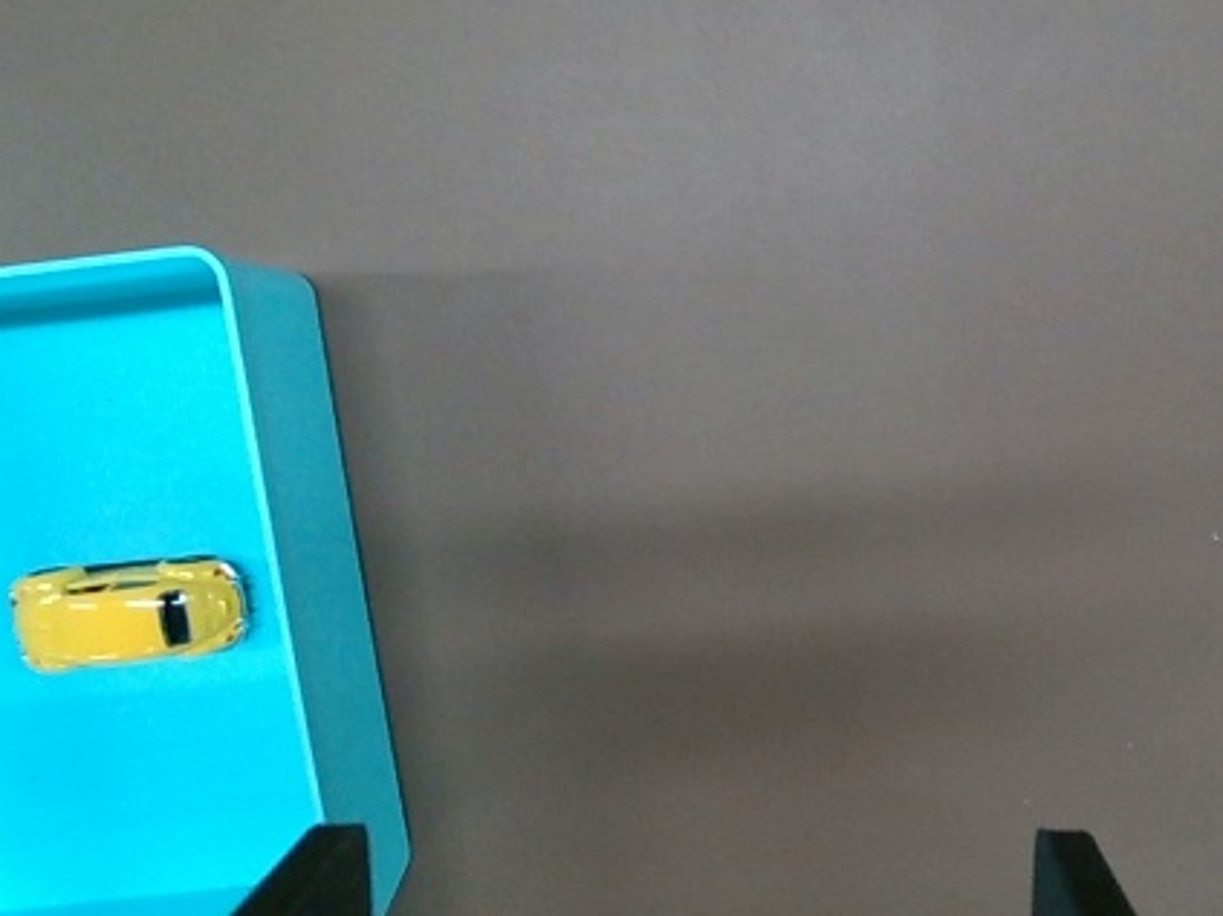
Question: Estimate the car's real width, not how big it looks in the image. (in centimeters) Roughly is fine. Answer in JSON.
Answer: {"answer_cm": 5}

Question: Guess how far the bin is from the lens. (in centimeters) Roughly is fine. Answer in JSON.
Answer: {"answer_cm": 46}

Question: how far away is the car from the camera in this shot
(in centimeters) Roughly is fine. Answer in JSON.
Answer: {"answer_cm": 49}

